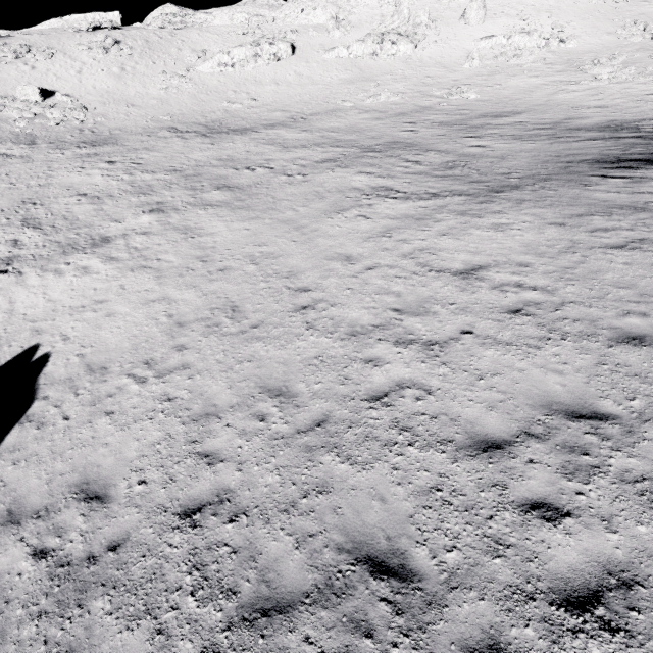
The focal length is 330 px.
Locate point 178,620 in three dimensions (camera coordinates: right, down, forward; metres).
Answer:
(-2.16, 4.28, 4.75)

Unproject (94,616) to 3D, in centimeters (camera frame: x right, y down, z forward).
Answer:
(-357, 447, 503)

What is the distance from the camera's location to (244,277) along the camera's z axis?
480 inches

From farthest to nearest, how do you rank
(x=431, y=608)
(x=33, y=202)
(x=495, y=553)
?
(x=33, y=202)
(x=495, y=553)
(x=431, y=608)

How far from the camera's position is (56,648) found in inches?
189

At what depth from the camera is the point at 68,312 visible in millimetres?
12094

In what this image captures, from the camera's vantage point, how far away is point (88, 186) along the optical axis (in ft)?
66.4

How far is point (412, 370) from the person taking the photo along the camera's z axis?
293 inches

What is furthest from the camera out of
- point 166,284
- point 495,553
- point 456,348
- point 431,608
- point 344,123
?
point 344,123

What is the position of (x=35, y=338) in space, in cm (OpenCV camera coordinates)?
(-999, 40, 1120)

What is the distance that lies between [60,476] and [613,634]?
31.9 feet

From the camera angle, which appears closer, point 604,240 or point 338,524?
point 338,524

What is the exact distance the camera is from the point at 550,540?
4.50 metres

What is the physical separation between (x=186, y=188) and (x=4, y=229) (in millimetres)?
9196

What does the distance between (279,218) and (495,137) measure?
1676cm

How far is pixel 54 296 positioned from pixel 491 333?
614 inches

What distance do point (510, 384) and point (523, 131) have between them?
78.5ft

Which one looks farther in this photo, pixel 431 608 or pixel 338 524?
pixel 338 524

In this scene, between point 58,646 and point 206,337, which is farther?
point 206,337

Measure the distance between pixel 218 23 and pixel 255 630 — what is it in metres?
68.7

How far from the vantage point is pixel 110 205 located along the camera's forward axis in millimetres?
18172

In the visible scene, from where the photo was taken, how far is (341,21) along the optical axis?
44.9m

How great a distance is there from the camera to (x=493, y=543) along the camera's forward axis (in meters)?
4.64
